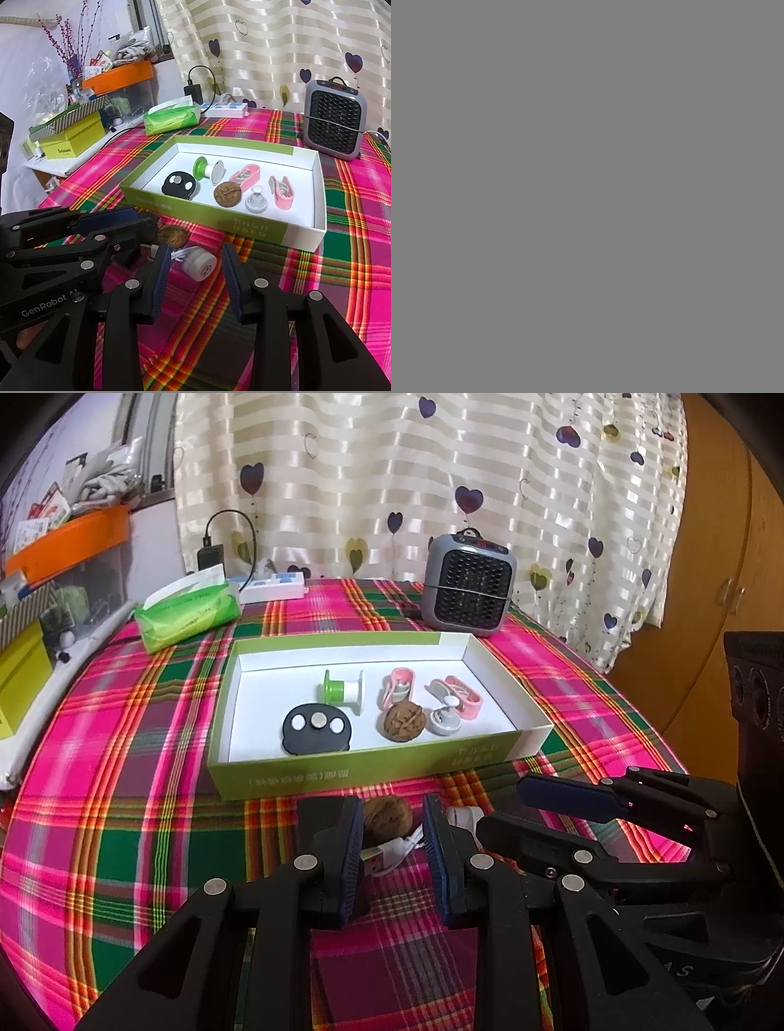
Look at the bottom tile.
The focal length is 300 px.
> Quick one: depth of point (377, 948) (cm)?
The depth is 12.0 cm.
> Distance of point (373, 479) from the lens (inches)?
Somewhere near 16.4 in.
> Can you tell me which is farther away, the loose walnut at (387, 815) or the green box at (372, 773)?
The green box is the farther one.
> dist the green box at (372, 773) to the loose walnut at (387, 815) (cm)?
Best guess: 3.6 cm.
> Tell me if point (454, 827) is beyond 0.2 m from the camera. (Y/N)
N
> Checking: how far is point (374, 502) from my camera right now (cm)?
Around 44.7 cm.
